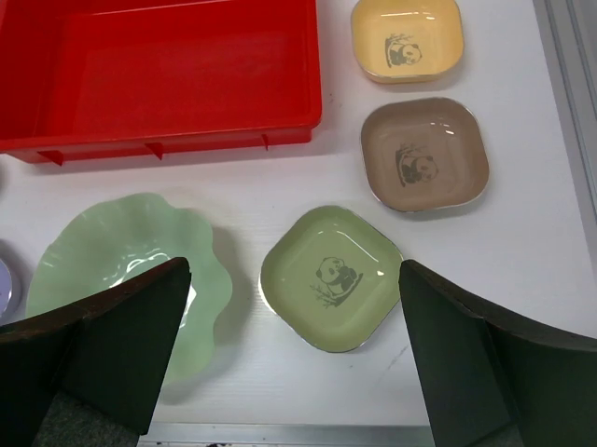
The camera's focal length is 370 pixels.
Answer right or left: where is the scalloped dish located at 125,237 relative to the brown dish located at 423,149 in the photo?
Left
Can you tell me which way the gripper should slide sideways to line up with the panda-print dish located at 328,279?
Right
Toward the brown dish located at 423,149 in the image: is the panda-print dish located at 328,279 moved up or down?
Up
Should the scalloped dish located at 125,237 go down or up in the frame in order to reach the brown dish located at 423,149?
Up
